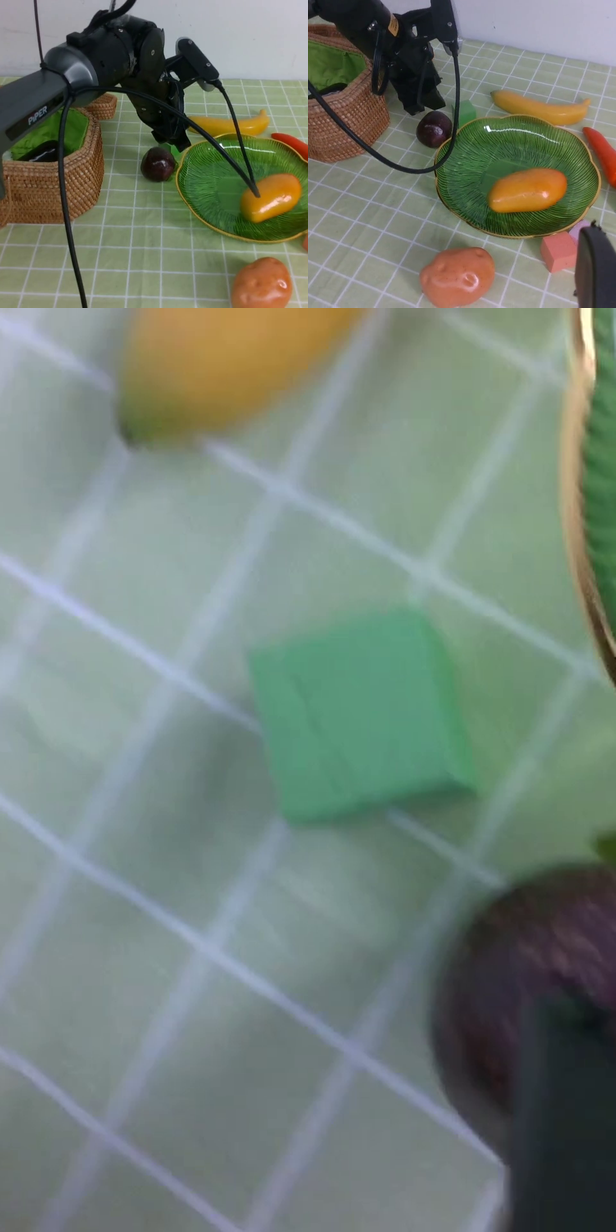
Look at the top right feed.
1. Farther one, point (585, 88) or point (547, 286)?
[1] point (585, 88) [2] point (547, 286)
[1] point (585, 88)
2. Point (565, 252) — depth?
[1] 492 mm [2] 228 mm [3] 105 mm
[1] 492 mm
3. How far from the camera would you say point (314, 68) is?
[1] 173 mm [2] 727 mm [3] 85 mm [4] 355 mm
[2] 727 mm
